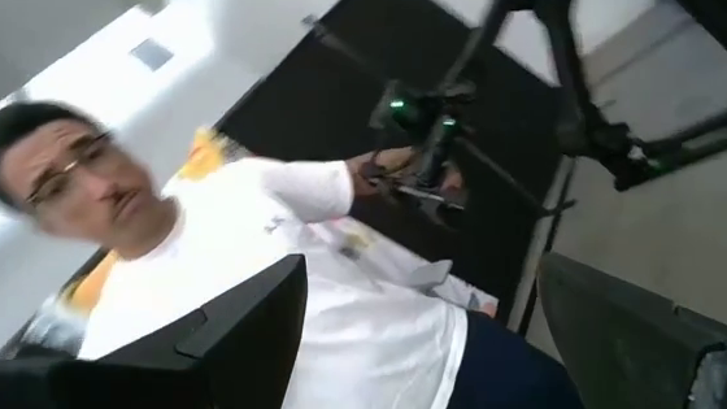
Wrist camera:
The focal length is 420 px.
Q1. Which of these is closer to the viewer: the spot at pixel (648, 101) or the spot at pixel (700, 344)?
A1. The spot at pixel (700, 344) is closest.

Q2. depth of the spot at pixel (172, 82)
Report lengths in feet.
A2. 10.2 feet from the camera.

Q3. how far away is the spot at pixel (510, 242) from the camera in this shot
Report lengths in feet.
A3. 7.7 feet from the camera.

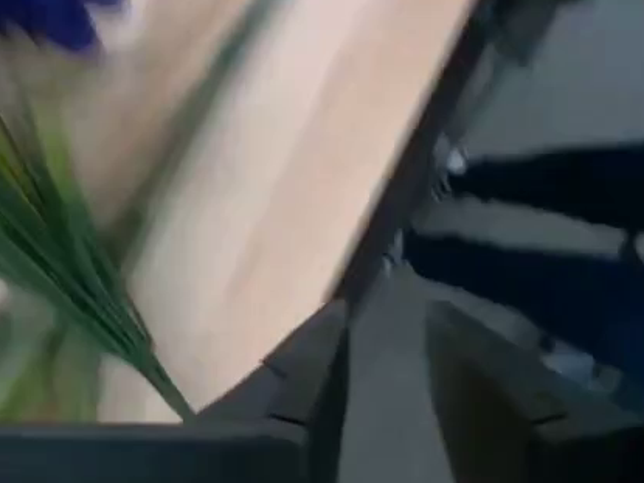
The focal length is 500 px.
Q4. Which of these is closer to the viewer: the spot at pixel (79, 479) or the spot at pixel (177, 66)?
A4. The spot at pixel (79, 479) is closest.

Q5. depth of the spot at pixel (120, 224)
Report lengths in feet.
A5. 0.7 feet from the camera.

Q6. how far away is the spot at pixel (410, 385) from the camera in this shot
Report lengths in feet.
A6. 4.8 feet from the camera.

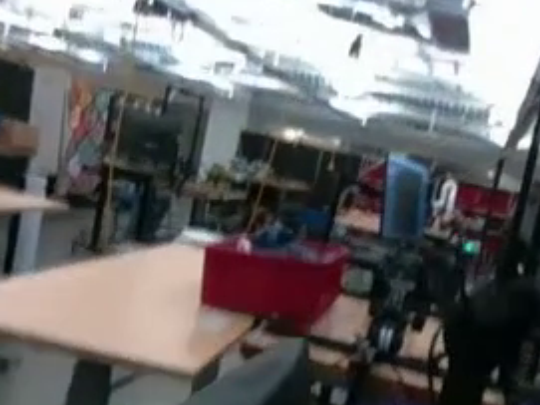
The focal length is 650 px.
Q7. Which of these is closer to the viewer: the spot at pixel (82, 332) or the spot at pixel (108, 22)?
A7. The spot at pixel (82, 332) is closest.

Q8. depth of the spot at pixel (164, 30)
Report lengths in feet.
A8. 17.7 feet from the camera.

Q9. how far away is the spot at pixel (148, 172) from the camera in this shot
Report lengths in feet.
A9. 17.8 feet from the camera.

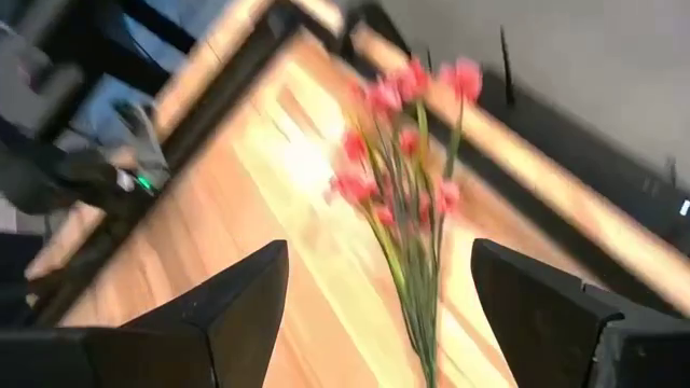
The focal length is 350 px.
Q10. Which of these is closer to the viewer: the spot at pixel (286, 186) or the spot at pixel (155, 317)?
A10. The spot at pixel (155, 317) is closest.

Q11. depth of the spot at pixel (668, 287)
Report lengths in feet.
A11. 0.7 feet from the camera.

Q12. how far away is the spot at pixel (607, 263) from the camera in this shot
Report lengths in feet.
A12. 0.8 feet from the camera.

